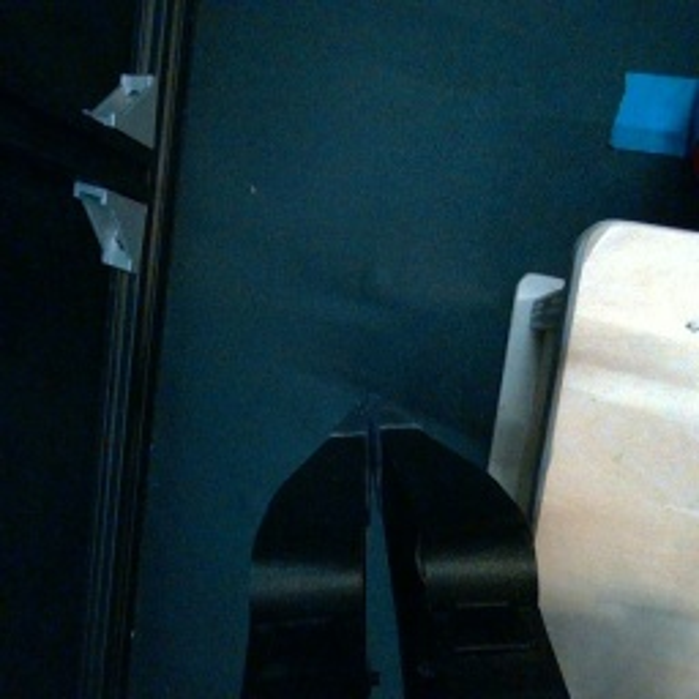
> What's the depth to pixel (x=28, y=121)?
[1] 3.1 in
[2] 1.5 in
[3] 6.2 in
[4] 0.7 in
3
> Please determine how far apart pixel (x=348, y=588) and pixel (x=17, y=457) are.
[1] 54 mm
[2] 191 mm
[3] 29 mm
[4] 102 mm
2
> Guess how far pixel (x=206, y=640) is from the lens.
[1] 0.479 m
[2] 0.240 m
2
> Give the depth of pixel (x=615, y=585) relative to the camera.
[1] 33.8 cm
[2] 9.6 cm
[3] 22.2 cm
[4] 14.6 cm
2
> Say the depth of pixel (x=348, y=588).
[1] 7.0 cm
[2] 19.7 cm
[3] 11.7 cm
1
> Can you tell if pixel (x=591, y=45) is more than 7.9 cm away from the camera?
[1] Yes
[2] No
1
